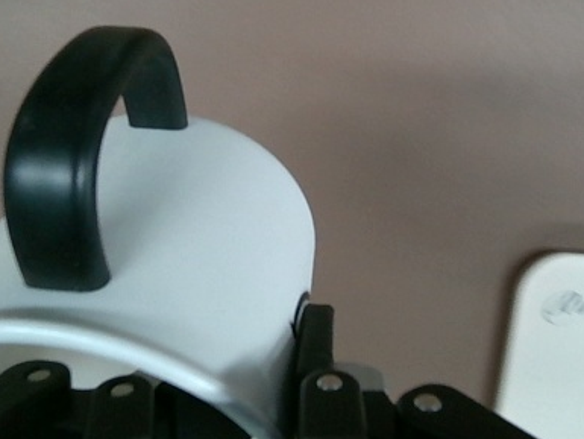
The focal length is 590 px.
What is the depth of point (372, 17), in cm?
40.5
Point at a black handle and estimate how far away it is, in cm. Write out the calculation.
Position in the image: (106, 63)
Edges: (24, 276), (146, 29)
Apparent size = sqrt((146 - 24)^2 + (276 - 29)^2) = 275 px
Real size: about 5.5 cm
Distance = focal length * real size / apparent size = 590 * 5.5 / 275 = 11.8 cm
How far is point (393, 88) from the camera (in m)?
0.415
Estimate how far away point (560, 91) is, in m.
0.428
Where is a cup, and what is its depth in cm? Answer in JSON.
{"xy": [150, 248], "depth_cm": 12.6}
